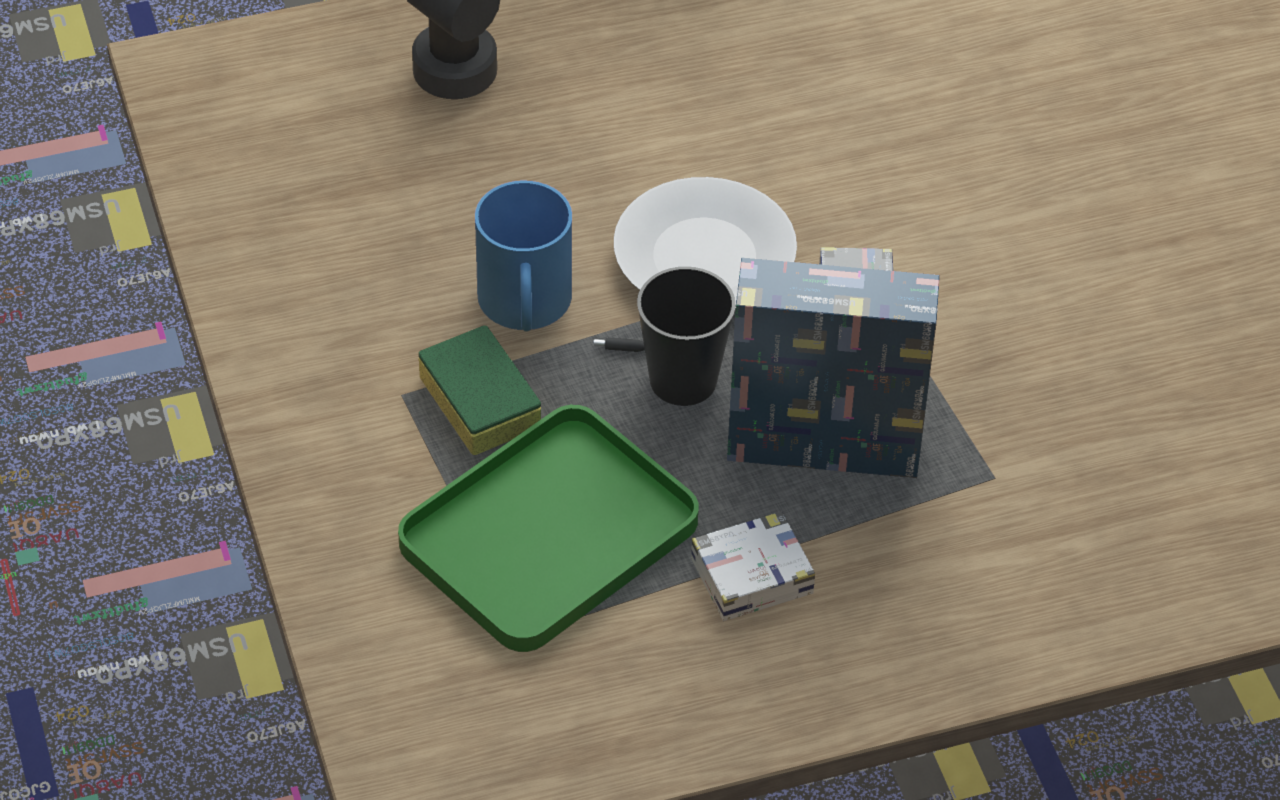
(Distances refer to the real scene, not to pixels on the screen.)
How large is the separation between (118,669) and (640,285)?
3.246 feet

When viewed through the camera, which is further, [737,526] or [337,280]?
[337,280]

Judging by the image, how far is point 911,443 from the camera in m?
2.922

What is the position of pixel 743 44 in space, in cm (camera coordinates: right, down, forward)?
(10.2, -35.2, 331.5)

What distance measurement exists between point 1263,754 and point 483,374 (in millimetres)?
1180

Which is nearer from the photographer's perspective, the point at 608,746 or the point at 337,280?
the point at 608,746

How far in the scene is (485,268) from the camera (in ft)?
9.930

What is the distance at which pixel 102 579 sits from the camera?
151.29 inches

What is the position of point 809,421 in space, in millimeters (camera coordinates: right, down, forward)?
(147, 19, 2914)

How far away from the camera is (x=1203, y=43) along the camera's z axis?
10.915 feet

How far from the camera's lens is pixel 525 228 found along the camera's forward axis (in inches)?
121.47

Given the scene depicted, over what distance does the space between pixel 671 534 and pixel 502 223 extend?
36.7cm

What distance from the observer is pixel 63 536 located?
3882 millimetres

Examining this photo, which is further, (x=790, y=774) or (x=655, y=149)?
(x=655, y=149)

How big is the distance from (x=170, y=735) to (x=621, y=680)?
1.033 meters

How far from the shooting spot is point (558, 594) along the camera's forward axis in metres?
2.865

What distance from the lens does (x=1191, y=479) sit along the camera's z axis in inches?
116.69
